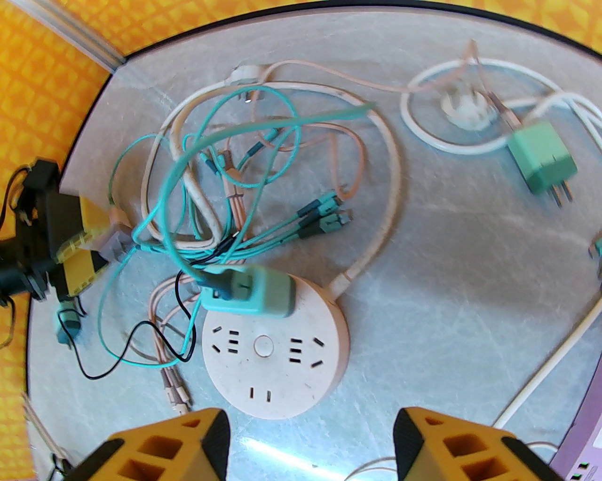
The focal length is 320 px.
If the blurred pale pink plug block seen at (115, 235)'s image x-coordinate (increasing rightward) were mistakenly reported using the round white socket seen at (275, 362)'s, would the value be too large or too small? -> too large
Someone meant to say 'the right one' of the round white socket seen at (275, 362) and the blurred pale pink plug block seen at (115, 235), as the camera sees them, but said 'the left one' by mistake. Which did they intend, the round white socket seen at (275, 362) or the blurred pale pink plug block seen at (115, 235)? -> the round white socket
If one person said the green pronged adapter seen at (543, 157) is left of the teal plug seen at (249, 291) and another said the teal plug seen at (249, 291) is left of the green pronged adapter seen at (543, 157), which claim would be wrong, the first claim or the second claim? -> the first claim
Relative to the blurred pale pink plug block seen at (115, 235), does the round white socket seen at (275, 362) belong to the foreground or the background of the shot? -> the foreground
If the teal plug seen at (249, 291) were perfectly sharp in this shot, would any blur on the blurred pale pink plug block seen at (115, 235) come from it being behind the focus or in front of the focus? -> behind the focus
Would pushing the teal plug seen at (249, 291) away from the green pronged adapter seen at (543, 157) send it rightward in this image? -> no
